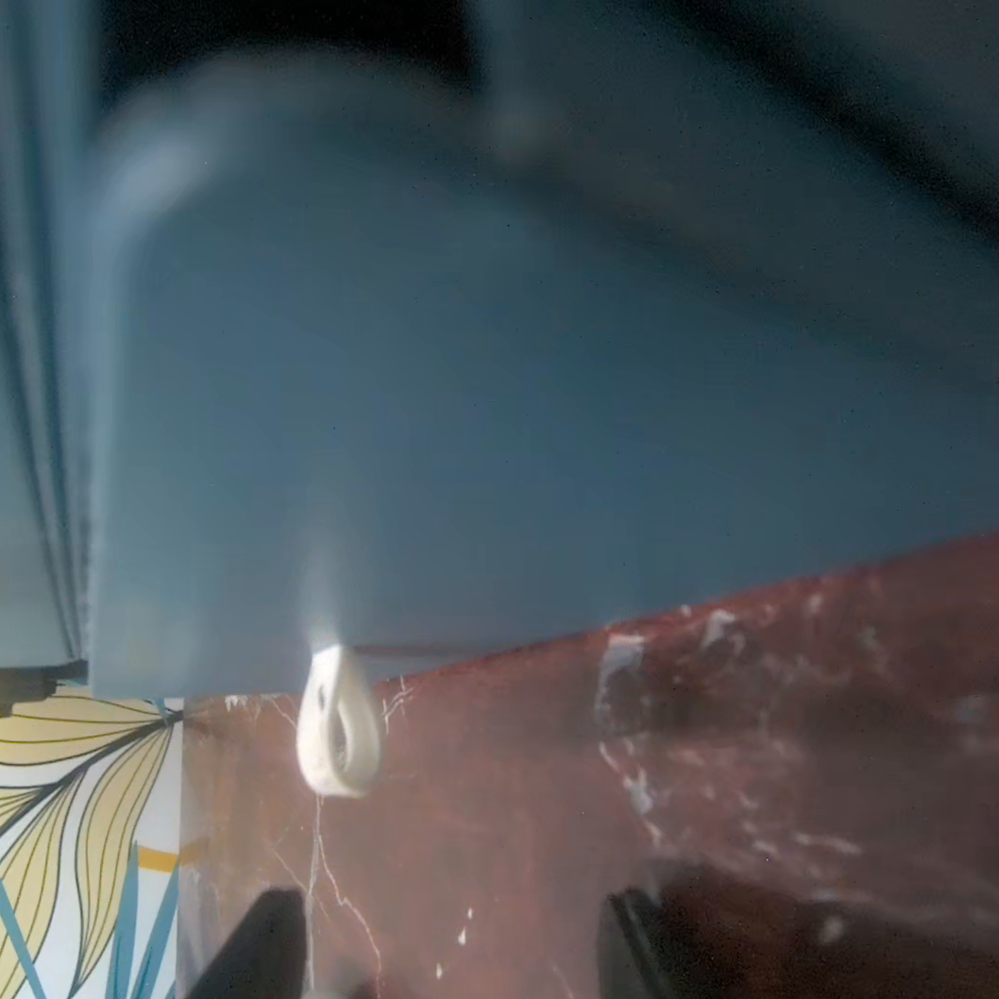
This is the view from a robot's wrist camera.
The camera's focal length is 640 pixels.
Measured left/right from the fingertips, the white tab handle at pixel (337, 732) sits 1.7 centimeters left.
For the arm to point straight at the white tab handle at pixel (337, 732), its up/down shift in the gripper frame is 2.2 centimeters up.
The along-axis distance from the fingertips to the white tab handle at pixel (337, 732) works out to 1.3 centimeters.
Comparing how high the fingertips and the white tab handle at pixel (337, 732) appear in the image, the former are lower.
